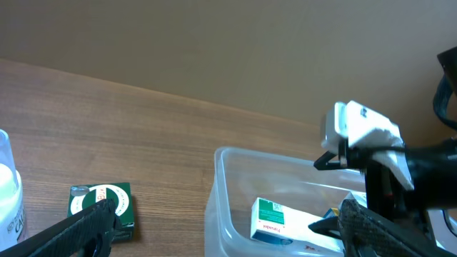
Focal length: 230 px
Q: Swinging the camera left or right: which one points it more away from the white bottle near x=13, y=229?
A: right
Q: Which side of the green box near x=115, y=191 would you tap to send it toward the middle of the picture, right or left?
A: left
